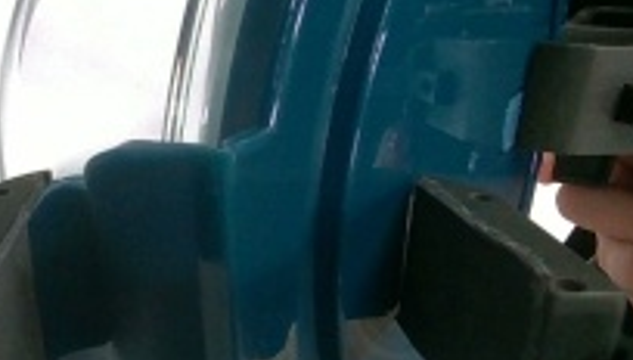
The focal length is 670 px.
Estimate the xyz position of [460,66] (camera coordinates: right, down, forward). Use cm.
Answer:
(2.4, -1.9, 12.5)

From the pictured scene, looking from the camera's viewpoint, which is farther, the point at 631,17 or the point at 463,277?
the point at 631,17

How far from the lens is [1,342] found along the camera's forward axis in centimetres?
7.2

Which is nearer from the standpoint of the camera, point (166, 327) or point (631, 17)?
point (166, 327)

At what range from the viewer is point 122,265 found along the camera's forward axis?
3.23 inches

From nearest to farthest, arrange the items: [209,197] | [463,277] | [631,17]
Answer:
[209,197] < [463,277] < [631,17]

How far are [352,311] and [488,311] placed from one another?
0.065ft

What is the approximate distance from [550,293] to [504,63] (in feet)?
0.24

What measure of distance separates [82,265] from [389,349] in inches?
2.36

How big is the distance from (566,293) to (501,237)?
0.044ft

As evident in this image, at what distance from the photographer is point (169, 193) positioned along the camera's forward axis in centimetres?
7.7

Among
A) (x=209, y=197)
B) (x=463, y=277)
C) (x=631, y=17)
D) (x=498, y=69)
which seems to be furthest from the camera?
(x=631, y=17)

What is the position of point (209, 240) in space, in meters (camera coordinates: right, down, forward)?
(-0.013, 0.007, 0.077)

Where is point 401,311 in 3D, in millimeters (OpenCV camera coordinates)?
(14, 22, 116)

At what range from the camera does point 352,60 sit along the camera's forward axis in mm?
93

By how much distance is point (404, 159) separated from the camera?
111mm

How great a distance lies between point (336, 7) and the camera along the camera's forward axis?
0.293 feet

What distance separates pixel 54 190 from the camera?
90mm

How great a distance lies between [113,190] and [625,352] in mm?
62

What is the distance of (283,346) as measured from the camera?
0.09 meters

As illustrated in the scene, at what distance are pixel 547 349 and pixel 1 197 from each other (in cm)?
7.4

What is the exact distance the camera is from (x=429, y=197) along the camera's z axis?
108 millimetres
